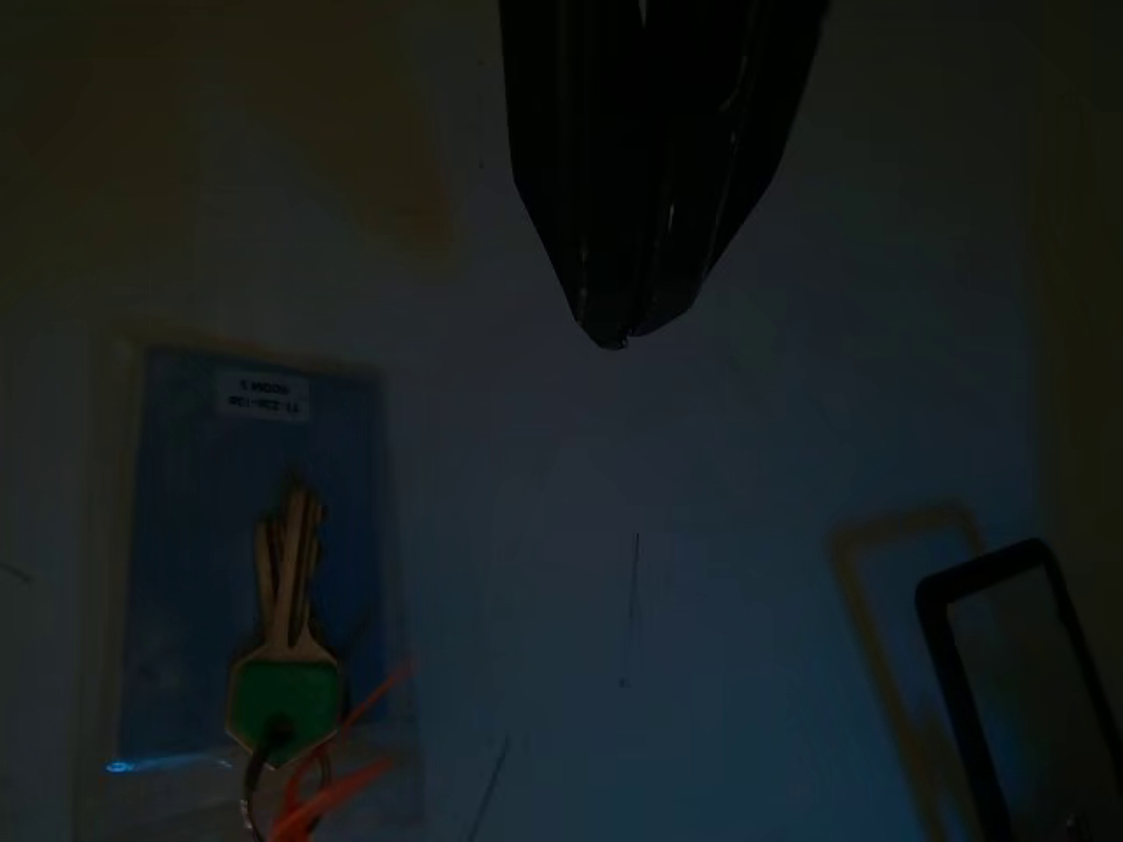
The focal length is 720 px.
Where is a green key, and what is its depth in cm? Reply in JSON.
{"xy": [286, 683], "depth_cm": 13.9}
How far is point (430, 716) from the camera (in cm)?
15.6
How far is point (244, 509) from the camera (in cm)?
15.2
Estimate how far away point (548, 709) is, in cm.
17.0
